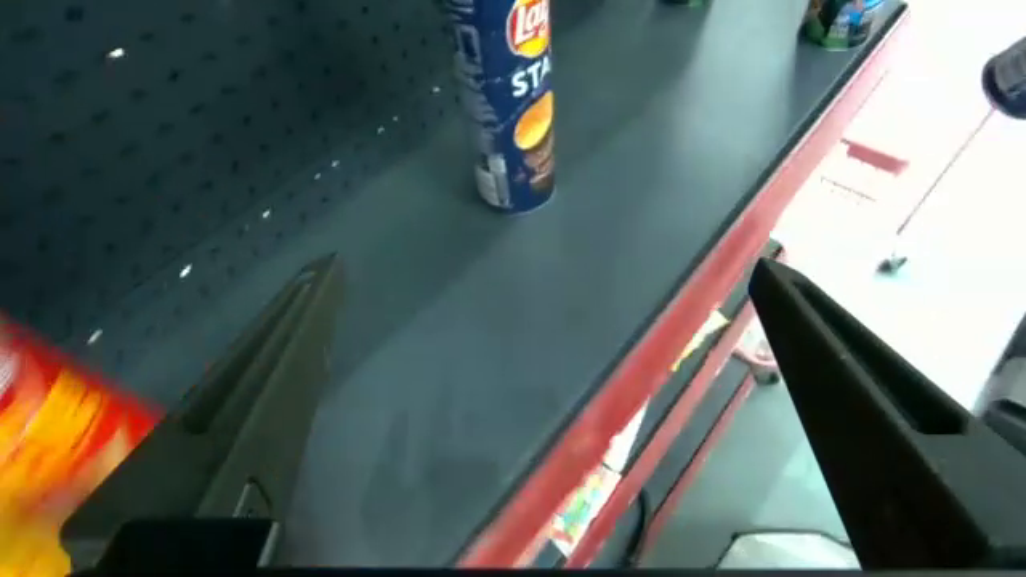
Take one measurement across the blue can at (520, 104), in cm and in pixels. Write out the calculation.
True span ≈ 6.3 cm
Edge pixels: (465, 107), (553, 103)
Apparent span = √((553 - 465)² + (107 - 103)²) = 88 px
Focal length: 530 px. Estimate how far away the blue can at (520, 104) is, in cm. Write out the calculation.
Distance from the camera = focal length × true span / apparent span = 530 × 6.3 / 88 = 37.9 cm
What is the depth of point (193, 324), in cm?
42.1
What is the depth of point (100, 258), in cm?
34.7
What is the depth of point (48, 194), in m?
0.311
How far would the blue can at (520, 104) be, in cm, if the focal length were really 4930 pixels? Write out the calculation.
Distance from the camera = focal length × true span / apparent span = 4930 × 6.3 / 88 = 352.9 cm
